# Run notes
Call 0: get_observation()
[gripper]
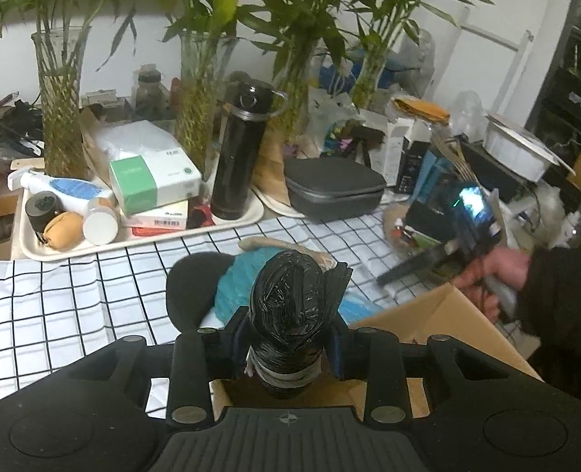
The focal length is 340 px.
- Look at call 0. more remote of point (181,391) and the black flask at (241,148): black flask at (241,148)
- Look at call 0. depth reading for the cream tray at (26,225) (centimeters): 40.9
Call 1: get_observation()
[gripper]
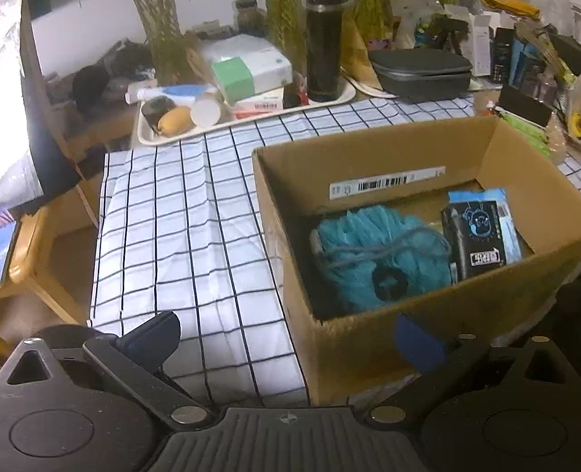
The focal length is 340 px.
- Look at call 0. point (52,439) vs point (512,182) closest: point (52,439)
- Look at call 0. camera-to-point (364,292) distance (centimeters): 53.0
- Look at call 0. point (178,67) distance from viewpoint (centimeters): 93.5
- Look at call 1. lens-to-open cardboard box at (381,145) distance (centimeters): 28.3
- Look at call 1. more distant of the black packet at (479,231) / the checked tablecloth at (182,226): checked tablecloth
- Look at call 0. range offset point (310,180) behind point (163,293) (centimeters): 19.4
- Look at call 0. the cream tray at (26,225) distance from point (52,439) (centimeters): 52.4
